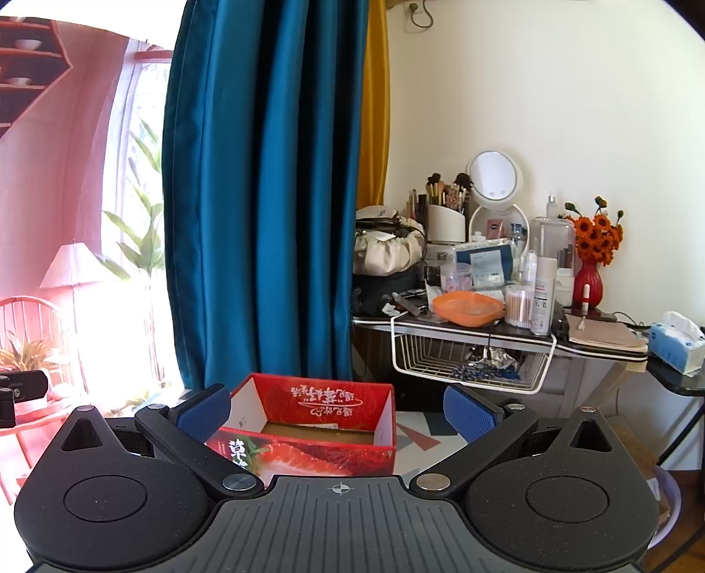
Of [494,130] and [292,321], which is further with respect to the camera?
[494,130]

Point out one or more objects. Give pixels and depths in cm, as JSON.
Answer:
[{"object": "box", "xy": [309, 414], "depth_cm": 68.7}]

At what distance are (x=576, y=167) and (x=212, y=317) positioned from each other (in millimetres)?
1247

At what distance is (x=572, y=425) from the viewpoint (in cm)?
6.7

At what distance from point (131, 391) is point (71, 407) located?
0.822 feet

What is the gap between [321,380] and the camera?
26.54 inches

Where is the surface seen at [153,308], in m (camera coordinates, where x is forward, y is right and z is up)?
(1.025, -0.640, 0.001)

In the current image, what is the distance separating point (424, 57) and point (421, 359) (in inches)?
45.75

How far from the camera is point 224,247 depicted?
2.159 feet

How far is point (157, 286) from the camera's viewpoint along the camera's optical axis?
1.03m

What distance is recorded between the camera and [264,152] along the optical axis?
2.014 feet

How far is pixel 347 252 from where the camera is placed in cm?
70.8

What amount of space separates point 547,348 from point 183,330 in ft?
2.78

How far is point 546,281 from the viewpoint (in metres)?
0.54

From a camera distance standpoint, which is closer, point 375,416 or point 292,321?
point 375,416

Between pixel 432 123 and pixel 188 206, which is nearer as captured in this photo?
pixel 188 206

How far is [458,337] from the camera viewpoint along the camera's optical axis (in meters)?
0.67

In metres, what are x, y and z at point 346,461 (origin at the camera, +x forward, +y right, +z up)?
(0.450, 0.014, -0.225)
